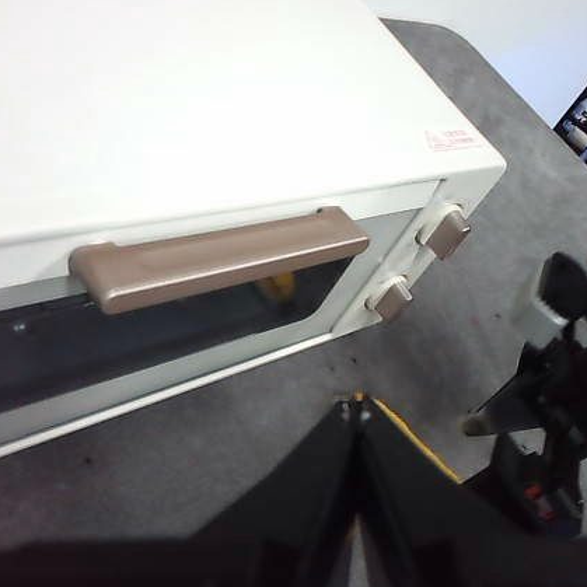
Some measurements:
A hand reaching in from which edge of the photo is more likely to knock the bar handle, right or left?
left
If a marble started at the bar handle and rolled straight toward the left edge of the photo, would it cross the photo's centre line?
no
